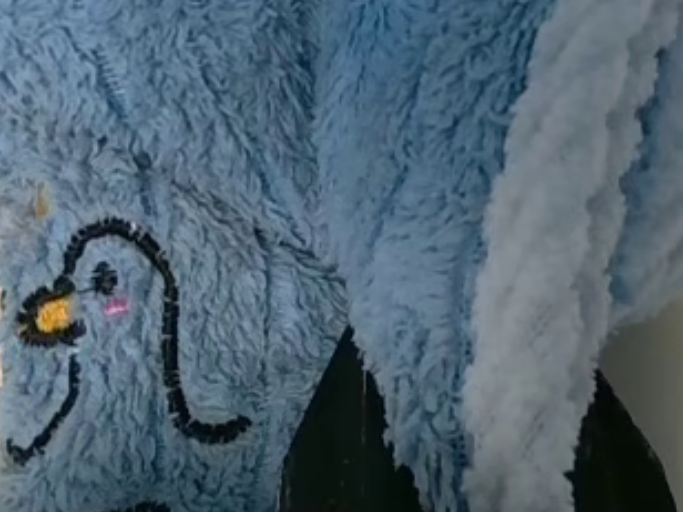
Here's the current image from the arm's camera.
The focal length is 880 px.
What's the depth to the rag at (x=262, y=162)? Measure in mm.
112 mm
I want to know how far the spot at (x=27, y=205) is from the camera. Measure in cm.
11.7 cm
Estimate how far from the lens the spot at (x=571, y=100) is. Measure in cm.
7.9 cm
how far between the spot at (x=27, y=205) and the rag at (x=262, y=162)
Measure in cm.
3.2 cm
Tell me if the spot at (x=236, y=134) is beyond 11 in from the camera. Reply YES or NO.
NO
